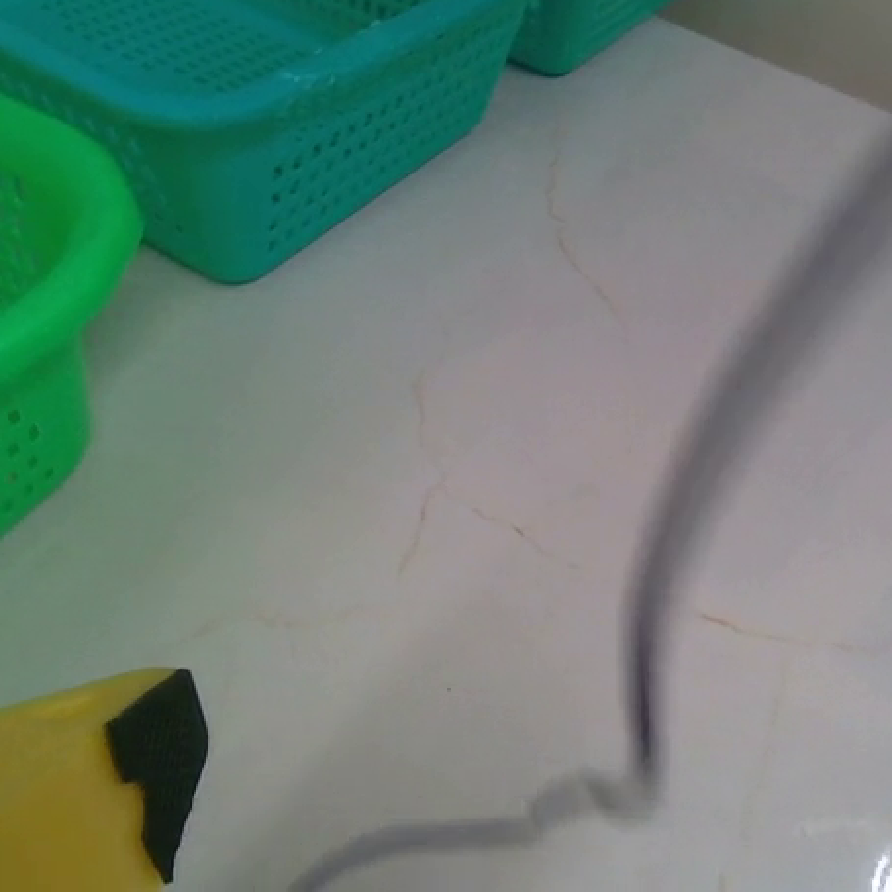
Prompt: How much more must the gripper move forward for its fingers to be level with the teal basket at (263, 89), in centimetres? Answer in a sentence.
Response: Depth-wise, along the approach, the teal basket at (263, 89) lies in front of the fingers by 19.3 cm.

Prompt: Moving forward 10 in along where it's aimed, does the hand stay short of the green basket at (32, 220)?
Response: No.

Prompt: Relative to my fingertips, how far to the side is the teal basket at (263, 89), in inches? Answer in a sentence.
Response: The arm's lateral step to align the jaws with the teal basket at (263, 89) is 3.7 in left.

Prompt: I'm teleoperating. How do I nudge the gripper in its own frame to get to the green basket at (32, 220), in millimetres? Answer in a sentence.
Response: The TCP reaches the green basket at (32, 220) after a tool-frame translation of 161 mm left, 26 mm up and 165 mm forward.

